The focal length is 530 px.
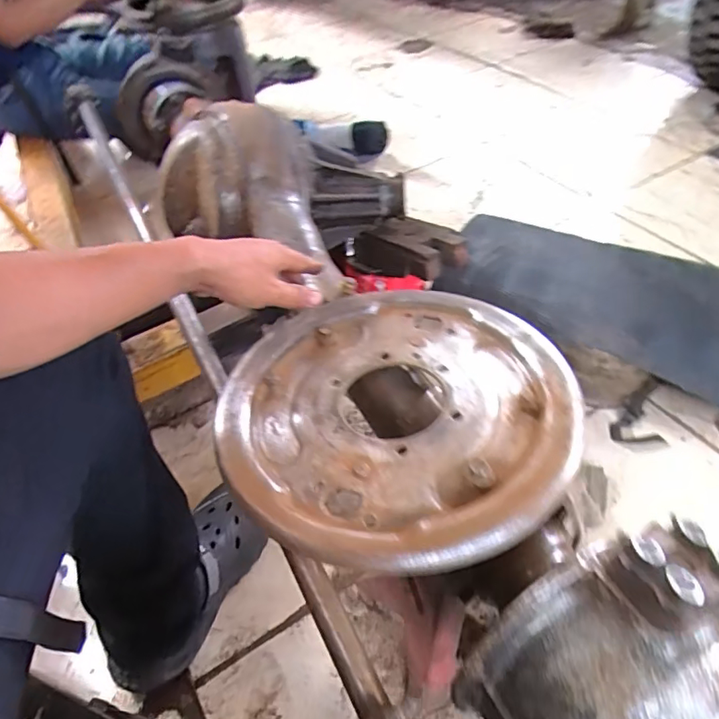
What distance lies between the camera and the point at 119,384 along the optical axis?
46.1 centimetres

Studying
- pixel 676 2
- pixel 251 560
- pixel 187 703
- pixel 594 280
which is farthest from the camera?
pixel 676 2

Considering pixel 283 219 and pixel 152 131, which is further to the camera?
pixel 152 131

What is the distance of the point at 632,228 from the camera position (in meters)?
1.157

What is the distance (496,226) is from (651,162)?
0.611m

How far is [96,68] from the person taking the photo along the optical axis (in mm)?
1261

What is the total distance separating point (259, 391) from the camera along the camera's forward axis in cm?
47.5

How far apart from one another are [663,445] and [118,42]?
162.3cm

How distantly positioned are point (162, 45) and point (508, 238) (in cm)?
68.9

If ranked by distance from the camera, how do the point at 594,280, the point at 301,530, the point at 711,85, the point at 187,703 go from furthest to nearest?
the point at 711,85 > the point at 594,280 > the point at 187,703 > the point at 301,530

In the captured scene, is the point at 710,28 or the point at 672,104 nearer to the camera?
the point at 710,28

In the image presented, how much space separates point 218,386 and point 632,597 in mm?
368

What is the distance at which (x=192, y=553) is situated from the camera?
1.948 feet

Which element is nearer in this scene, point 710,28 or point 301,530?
point 301,530

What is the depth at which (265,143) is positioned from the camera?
2.239ft

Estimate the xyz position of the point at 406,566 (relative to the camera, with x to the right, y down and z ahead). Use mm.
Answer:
(31, 134, 340)

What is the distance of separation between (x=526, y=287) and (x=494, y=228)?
19.1 cm

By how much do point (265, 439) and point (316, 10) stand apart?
6.673 ft

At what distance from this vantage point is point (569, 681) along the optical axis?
0.309m

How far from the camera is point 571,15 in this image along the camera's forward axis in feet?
6.094

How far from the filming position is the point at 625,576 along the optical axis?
0.309m

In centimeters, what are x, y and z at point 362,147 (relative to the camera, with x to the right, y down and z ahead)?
(0.7, -52.7, 130.6)

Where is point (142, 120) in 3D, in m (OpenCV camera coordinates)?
(-0.395, -0.435, 0.957)
